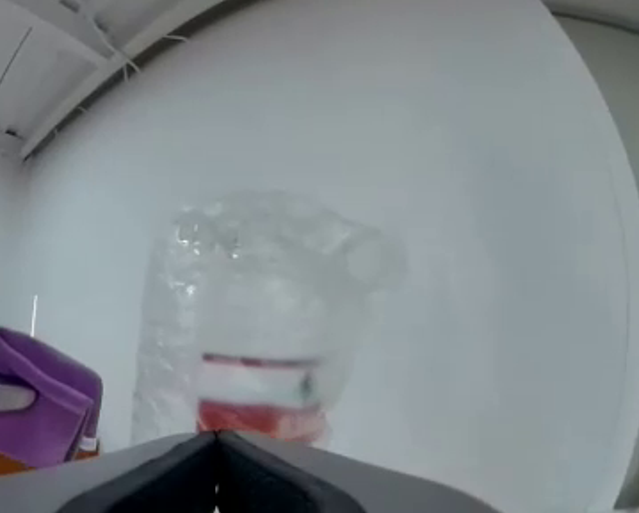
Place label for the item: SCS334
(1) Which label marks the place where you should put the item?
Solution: The item should go to the place labelled SCS334.
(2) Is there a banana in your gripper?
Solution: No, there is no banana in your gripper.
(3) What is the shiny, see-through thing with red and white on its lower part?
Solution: It looks like clear plastic packaging with a red and white label or print.
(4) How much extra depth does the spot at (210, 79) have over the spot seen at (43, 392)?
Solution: 882 mm
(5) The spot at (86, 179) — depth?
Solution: 1186 mm
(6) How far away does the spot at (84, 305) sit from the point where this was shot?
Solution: 956 mm
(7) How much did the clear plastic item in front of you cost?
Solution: Can't tell from the photo.
